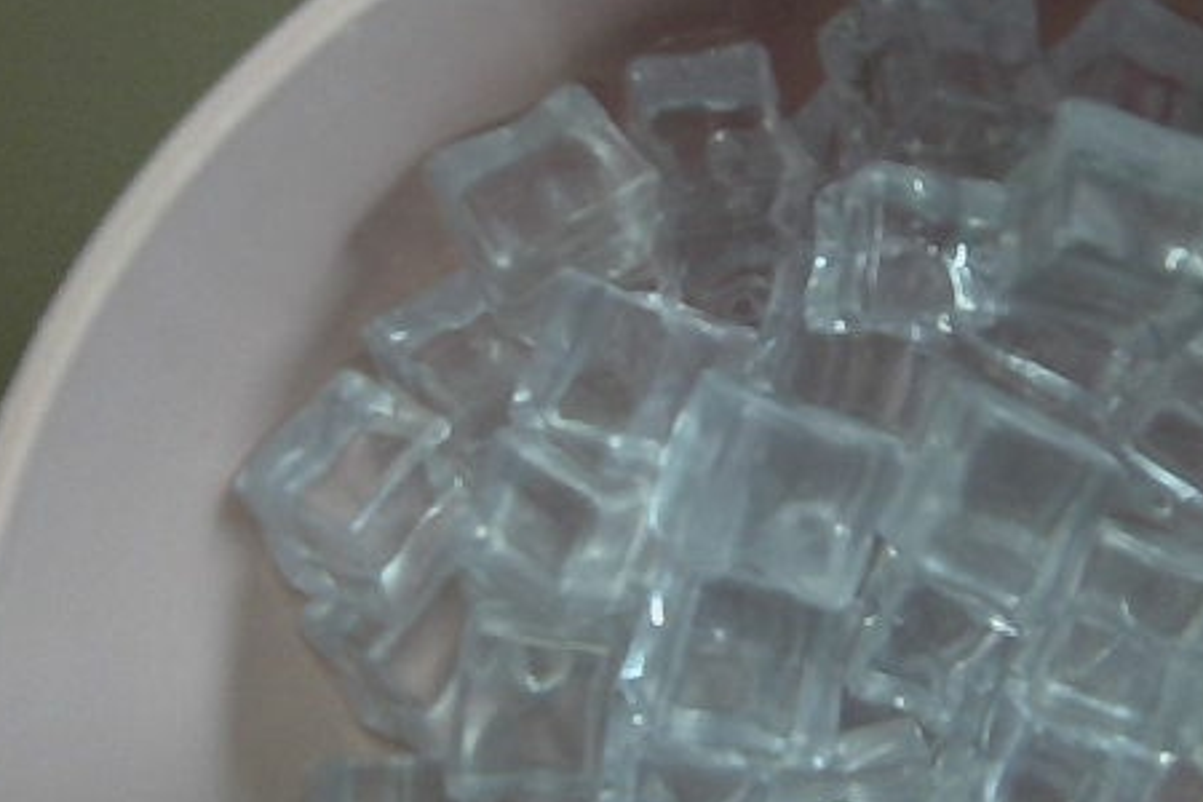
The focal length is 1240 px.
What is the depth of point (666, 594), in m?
0.159
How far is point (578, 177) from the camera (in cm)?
16.1
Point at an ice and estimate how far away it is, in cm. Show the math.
Position in the image: (546, 193)
Edges: (466, 248), (643, 160)
Size in the image = sqrt((643 - 466)^2 + (248 - 160)^2) = 198 px
Actual size ≈ 2.6 cm
Distance = focal length * actual size / size in the image = 1240 * 2.6 / 198 = 16.3 cm
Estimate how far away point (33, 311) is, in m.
0.206
